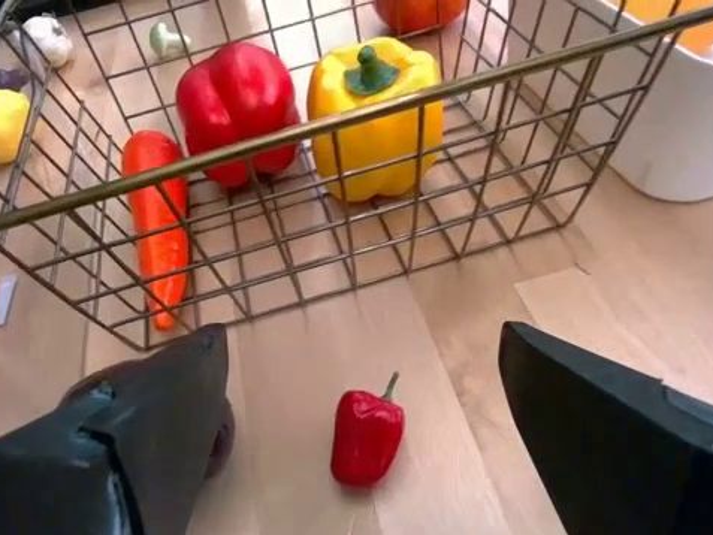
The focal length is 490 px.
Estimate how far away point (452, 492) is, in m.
0.19
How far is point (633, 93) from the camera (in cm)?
18.9
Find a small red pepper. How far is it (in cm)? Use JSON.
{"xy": [365, 434], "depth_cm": 18.3}
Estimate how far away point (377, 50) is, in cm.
26.0
